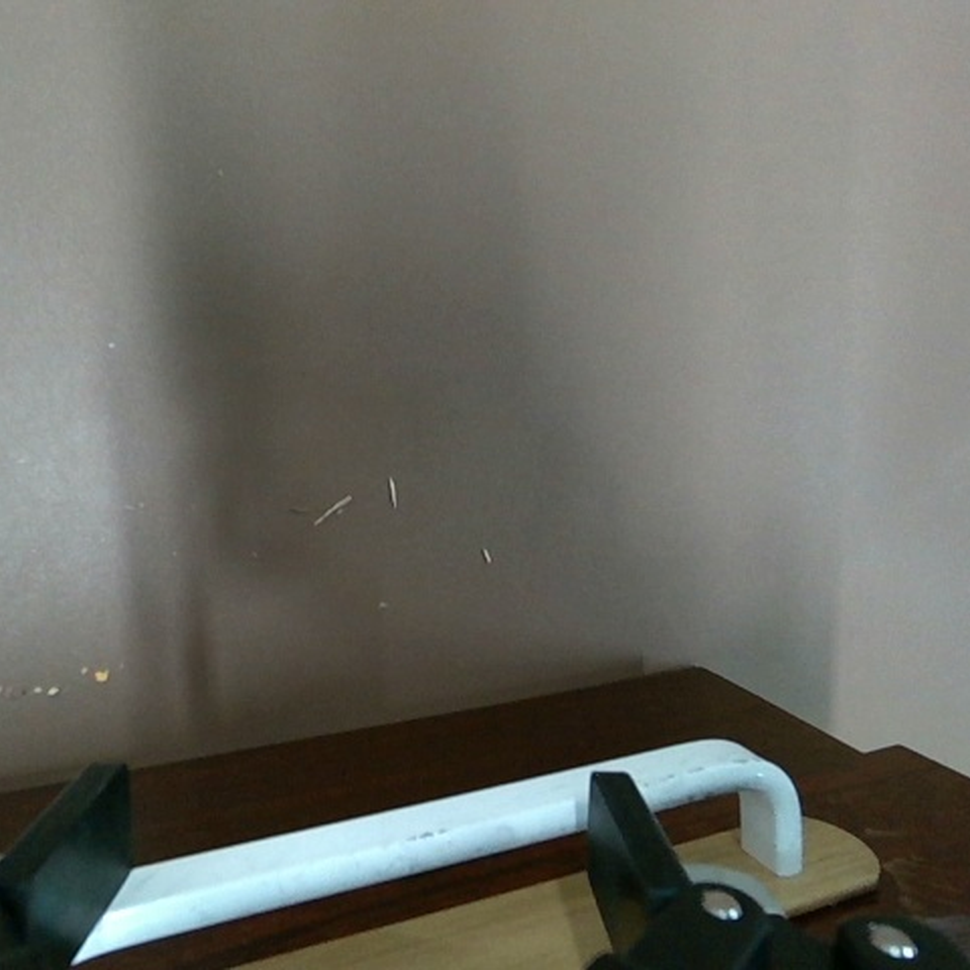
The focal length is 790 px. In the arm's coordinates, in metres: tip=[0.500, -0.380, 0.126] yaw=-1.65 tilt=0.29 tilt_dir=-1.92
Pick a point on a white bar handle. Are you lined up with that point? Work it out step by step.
White bar handle: at (184, 894)
Spot straight below the gripper: (280, 604)
Error right in the image ≈ -0.036 m
Error up in the image ≈ -0.008 m
Image right, in the arm's axes = (cos(yaw), sin(yaw)) = (cos(-1.65), sin(-1.65)) = (-0.079, -0.997)
Image up, in the arm's axes = (-sin(yaw), cos(yaw)) = (0.997, -0.079)
Move = error right × image right + error up × image up = -0.036 × (-0.079, -0.997) + (-0.008) × (0.997, -0.079) = (-0.005, 0.037) m
Target = tip + move = (0.500, -0.380) + (-0.005, 0.037) = (0.495, -0.343) m
Length of the move = √((-0.005)² + 0.037²) = 0.037 m
Lined up (within 0.02 m)? 0.037 ≥ 0.02, so no
